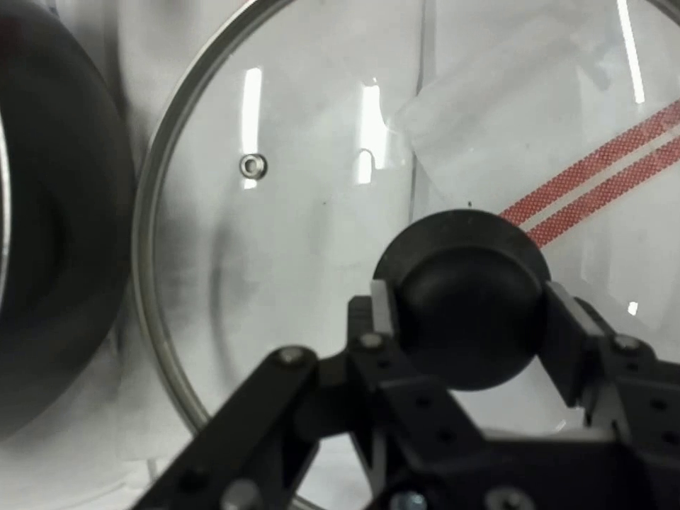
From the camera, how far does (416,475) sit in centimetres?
8.5

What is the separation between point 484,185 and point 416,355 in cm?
12.6

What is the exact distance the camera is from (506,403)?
25.9cm

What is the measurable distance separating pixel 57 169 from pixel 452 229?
140mm

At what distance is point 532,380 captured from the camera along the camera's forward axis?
0.257 meters

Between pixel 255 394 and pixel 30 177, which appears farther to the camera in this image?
pixel 30 177

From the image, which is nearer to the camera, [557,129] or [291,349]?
[291,349]

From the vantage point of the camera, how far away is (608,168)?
24.5 centimetres

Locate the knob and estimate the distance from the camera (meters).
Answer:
(465, 297), 0.150 meters

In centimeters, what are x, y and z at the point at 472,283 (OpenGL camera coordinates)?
(3.9, -0.8, -14.9)

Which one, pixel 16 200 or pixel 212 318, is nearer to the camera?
pixel 16 200

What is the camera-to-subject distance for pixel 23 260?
0.568ft

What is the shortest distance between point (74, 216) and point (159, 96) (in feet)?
0.319

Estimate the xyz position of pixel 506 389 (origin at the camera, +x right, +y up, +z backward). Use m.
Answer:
(0.084, -0.068, -0.259)

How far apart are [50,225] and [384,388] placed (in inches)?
5.52

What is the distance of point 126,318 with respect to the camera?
27.6cm

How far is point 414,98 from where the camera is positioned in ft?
0.832

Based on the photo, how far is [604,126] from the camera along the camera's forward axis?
9.59 inches
